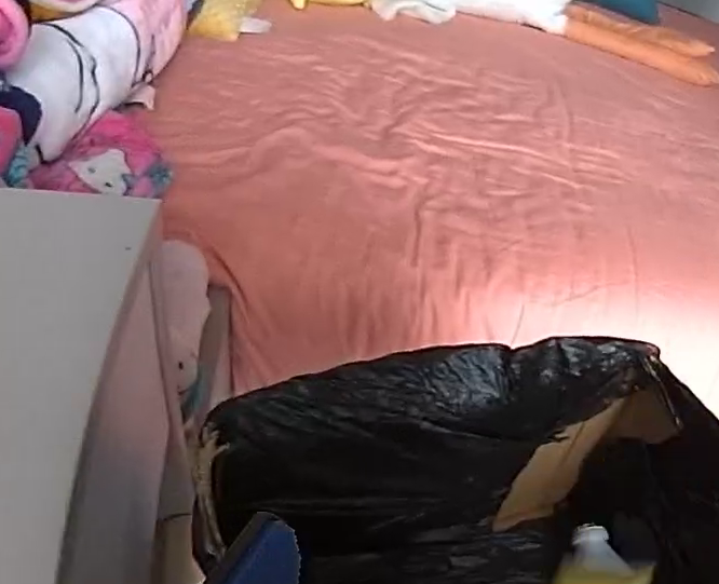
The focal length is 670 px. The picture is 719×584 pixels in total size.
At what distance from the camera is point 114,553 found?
281 millimetres

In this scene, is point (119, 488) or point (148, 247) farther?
point (148, 247)

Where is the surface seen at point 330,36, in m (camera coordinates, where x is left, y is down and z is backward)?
(0.076, -0.474, -1.190)

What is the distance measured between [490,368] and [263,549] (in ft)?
1.104

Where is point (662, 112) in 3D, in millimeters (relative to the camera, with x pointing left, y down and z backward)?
(-590, -377, -1217)

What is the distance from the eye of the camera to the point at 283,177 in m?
0.846

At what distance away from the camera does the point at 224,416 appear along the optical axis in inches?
14.17

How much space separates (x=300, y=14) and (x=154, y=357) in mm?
1042

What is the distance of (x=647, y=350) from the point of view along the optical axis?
16.81 inches

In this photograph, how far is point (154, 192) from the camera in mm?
701

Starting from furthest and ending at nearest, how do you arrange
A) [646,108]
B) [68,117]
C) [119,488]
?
[646,108], [68,117], [119,488]

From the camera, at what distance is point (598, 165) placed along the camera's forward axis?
1.016 meters

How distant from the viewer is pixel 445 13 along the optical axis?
135.6 centimetres

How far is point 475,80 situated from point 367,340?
604 millimetres

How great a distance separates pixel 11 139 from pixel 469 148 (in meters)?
0.687

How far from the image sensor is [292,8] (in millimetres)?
1262

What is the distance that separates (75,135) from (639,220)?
0.775m

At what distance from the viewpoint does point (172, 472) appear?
467 mm

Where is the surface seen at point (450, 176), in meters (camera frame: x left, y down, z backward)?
(-0.124, -0.162, -0.925)

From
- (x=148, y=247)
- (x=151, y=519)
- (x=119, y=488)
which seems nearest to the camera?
(x=119, y=488)

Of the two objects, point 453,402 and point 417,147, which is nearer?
point 453,402

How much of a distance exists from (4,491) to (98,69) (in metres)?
0.597
